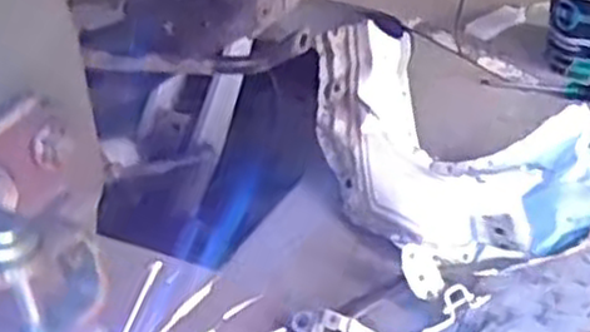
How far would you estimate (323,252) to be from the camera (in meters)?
1.187

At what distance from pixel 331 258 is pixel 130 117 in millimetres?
759

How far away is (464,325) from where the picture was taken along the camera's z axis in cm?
104.4

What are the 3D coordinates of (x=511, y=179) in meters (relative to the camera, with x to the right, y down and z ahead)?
(0.296, 0.018, 1.213)

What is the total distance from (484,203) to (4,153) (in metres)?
0.948

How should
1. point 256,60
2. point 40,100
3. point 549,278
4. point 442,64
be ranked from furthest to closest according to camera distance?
point 442,64 > point 549,278 > point 256,60 > point 40,100

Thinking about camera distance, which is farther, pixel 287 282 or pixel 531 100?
pixel 531 100

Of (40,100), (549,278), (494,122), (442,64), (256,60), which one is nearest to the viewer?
(40,100)

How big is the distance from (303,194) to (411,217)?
20.7 cm

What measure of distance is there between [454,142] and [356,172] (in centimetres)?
22.1

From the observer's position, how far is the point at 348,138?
1.282 meters

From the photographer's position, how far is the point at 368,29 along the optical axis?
55.78 inches

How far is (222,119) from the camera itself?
1856mm

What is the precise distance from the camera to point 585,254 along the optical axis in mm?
1126

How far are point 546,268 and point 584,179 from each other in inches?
5.33

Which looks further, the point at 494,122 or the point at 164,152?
the point at 164,152

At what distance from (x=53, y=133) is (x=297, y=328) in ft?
2.554

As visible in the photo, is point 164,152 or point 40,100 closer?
point 40,100

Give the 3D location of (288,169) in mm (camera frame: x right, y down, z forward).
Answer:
(-14, 9, 2126)

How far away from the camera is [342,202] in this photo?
49.43 inches

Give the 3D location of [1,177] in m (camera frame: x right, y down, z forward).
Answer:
(-0.095, 0.004, 0.307)

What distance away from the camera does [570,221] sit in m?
1.128

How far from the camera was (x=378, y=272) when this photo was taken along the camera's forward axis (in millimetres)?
1148
